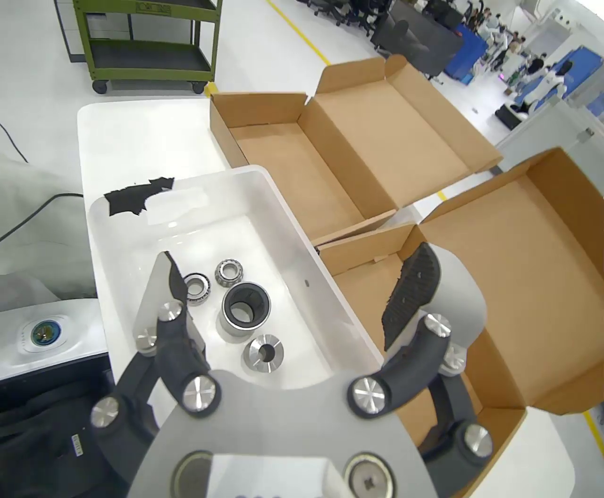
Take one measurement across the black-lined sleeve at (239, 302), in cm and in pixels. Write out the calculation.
Real span: about 4.9 cm
Opposite edges: (231, 288), (256, 328)
Apparent span = sqrt((256 - 231)^2 + (328 - 288)^2) = 47 px
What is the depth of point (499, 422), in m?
0.275
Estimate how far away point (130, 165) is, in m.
0.342
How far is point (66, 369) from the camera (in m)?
0.390
